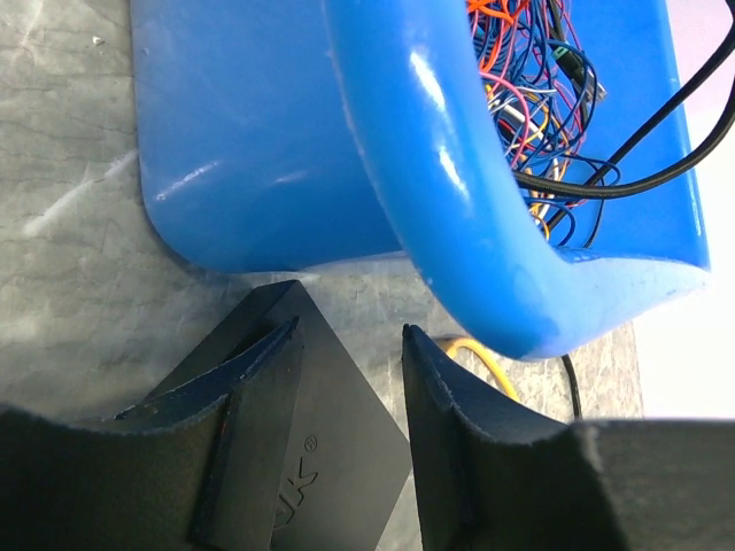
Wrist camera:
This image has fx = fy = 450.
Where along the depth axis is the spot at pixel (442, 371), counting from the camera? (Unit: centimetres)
Around 10.0 cm
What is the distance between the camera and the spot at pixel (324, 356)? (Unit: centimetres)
Around 16.2 cm
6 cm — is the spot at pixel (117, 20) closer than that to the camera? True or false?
False
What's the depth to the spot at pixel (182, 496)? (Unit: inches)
Around 2.4 in
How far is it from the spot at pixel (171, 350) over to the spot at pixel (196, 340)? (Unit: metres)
Around 0.009 m
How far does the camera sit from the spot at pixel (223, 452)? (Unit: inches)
Around 3.0 in
